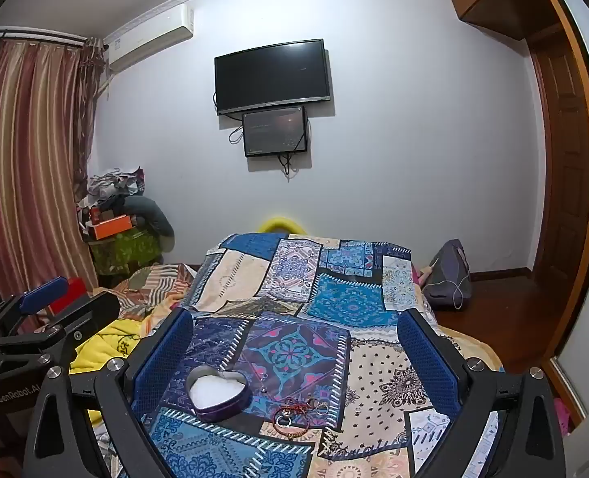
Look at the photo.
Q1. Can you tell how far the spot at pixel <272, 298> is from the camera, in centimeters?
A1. 70.2 cm

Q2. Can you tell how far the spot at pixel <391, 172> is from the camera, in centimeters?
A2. 146.7 cm

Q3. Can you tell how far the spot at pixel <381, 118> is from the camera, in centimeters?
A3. 137.2 cm

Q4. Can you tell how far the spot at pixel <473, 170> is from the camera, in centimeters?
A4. 134.8 cm

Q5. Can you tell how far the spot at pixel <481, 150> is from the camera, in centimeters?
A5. 129.2 cm

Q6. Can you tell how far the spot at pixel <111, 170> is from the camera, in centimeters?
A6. 160.2 cm

